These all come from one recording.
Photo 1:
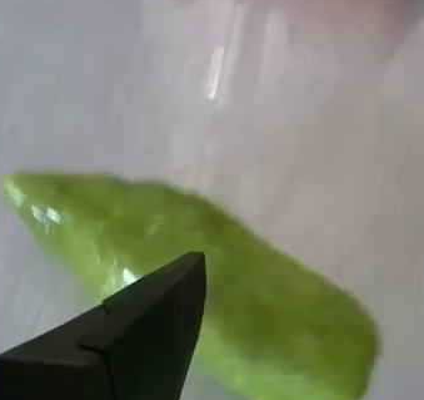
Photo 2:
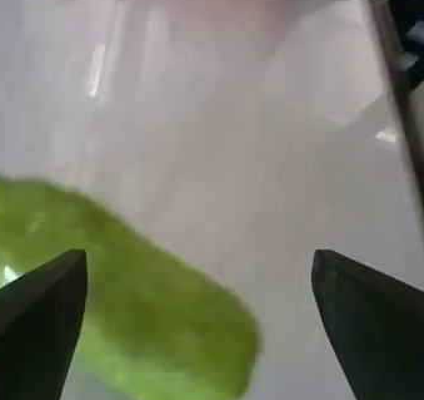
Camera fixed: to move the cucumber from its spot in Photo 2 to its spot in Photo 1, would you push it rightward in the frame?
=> yes
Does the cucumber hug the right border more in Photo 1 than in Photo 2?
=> yes
